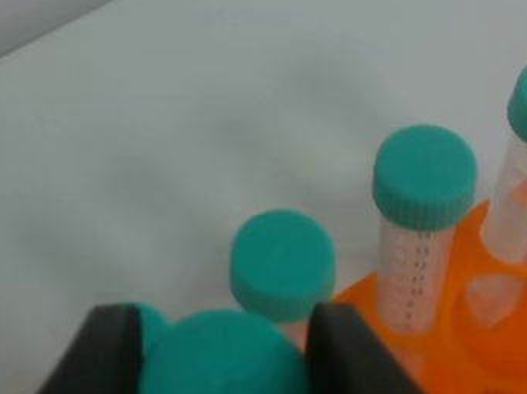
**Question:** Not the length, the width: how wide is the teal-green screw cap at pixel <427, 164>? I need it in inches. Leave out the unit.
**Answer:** 0.8

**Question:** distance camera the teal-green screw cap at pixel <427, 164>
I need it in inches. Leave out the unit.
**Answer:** 7.8

